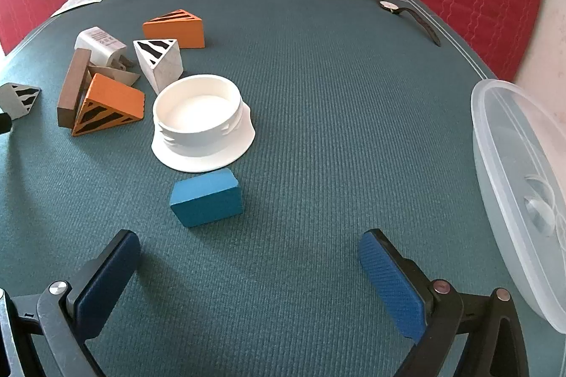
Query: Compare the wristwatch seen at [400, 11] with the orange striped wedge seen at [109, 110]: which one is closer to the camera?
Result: the orange striped wedge
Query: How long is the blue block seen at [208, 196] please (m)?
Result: 0.03 m
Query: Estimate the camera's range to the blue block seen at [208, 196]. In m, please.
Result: 0.11 m
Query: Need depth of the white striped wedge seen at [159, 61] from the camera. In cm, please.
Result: 16 cm
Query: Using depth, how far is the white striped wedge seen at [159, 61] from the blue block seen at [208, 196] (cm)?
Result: 10 cm
